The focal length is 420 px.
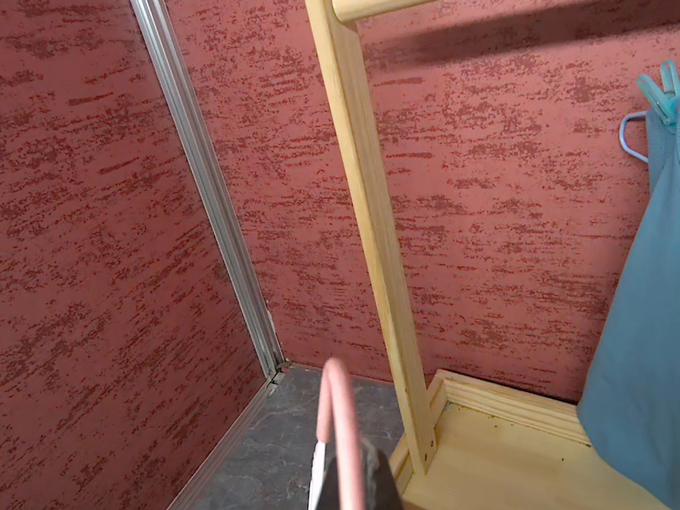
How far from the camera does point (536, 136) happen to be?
46.0cm

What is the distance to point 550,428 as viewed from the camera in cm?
58.9

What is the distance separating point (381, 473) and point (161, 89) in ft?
2.278

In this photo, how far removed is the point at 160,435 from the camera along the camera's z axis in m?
0.695

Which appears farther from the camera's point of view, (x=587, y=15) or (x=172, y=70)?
(x=172, y=70)

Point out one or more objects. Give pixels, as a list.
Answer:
- pink hanger [336, 401]

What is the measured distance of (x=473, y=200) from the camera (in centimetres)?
53.4

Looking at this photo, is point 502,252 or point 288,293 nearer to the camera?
point 502,252

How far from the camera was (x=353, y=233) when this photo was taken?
65.9 centimetres

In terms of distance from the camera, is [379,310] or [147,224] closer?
[379,310]

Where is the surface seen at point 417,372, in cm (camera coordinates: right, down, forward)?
(9.7, 13.6, 53.5)

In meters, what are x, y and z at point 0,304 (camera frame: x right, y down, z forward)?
(-0.383, 0.051, 0.502)

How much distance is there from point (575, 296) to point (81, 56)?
699mm

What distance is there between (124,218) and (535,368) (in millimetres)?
626

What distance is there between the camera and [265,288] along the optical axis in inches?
32.61

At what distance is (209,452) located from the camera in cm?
78.7

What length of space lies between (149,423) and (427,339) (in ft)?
1.464

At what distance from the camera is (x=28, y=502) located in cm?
54.1
